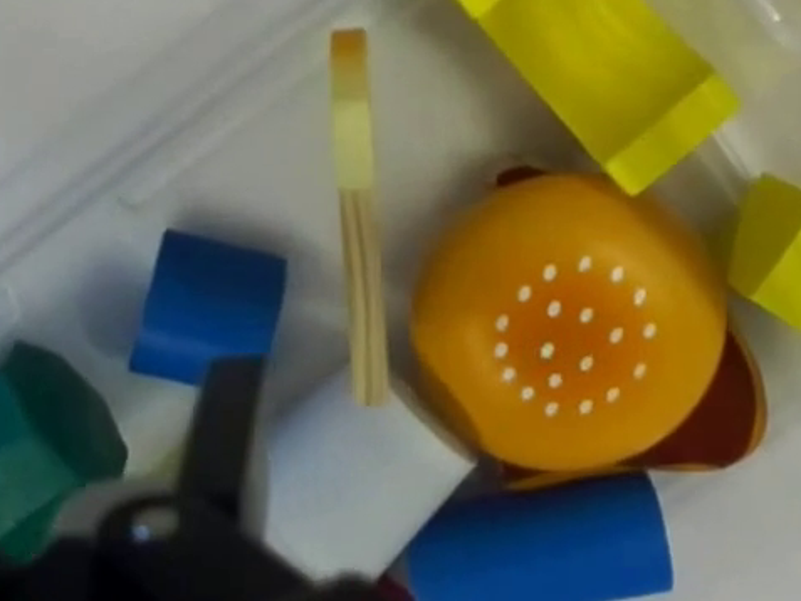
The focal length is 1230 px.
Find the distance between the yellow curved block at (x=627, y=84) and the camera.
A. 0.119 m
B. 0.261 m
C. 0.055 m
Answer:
B
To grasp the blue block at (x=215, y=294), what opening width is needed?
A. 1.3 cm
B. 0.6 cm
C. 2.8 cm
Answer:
C
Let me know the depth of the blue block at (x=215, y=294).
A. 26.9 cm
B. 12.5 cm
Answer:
A
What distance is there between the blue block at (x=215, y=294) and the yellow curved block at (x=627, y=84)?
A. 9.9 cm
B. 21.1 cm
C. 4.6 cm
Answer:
A
